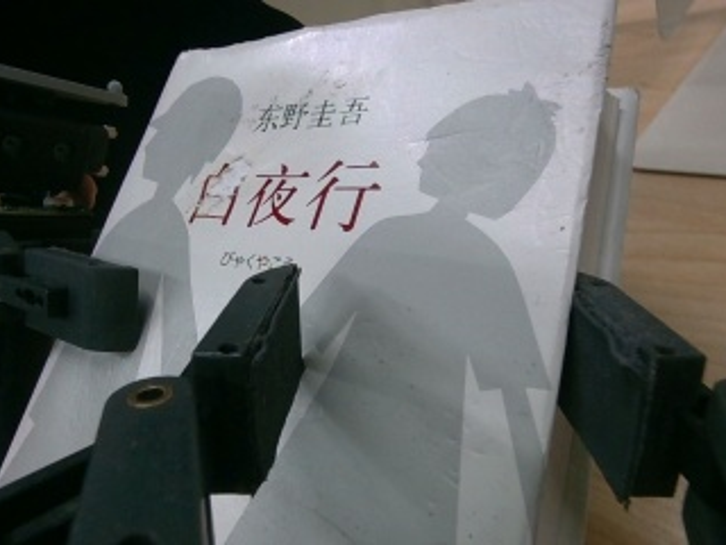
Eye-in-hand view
Which lies at the greater depth: the spot at (566, 116) or the spot at (280, 180)? Answer: The spot at (280, 180)
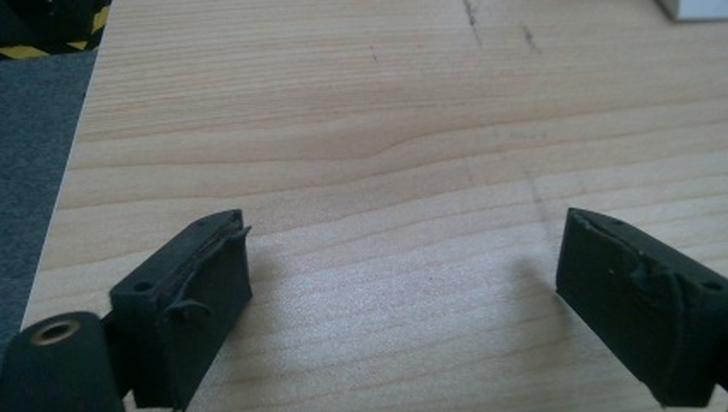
Which lies at the greater depth: the spot at (704, 83) or the spot at (574, 270)? Answer: The spot at (704, 83)
